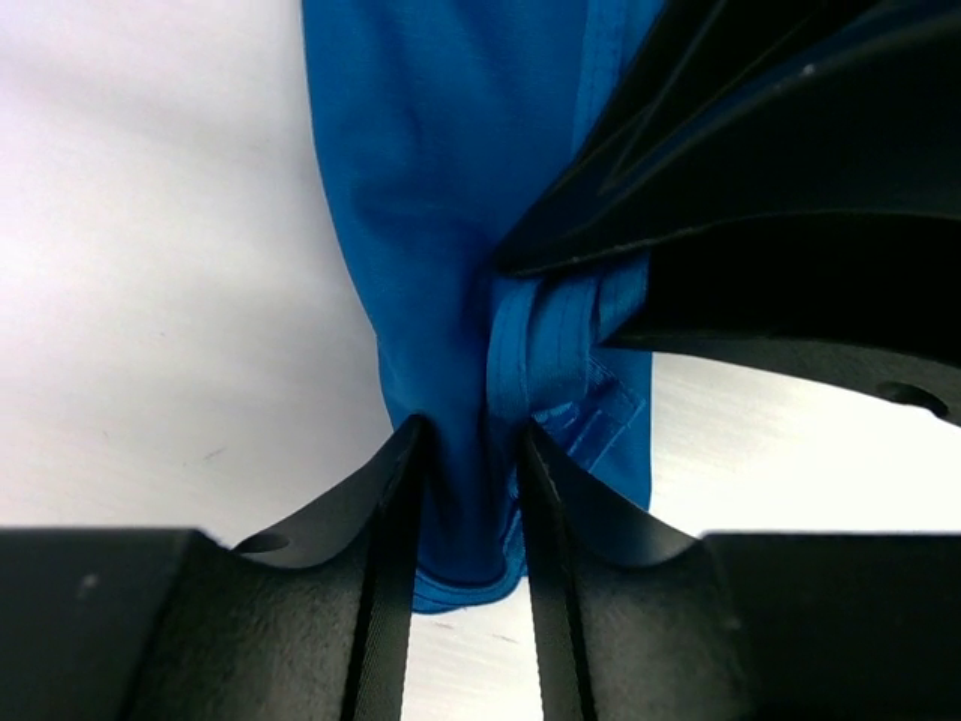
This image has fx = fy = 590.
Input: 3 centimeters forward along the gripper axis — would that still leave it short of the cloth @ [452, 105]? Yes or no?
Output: Yes.
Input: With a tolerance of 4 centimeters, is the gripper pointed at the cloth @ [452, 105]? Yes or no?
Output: No.
